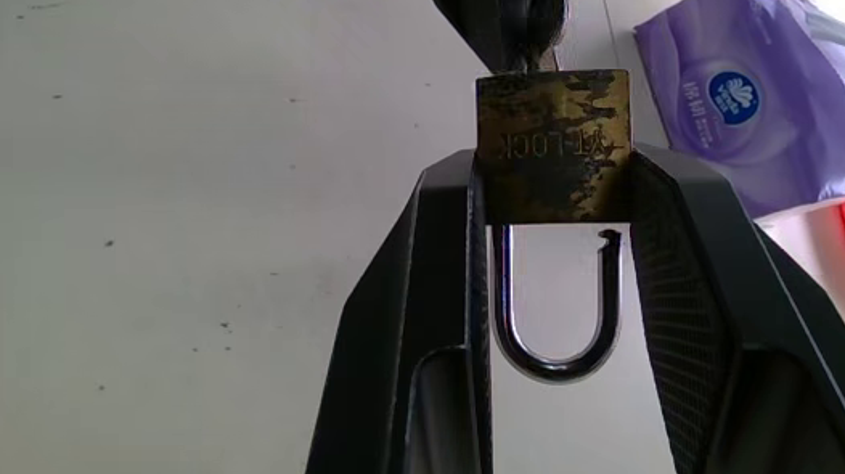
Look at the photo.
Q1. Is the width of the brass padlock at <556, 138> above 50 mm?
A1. Nope.

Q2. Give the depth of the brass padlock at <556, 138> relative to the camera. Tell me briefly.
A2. The brass padlock at <556, 138> is at a depth of 9.5 cm.

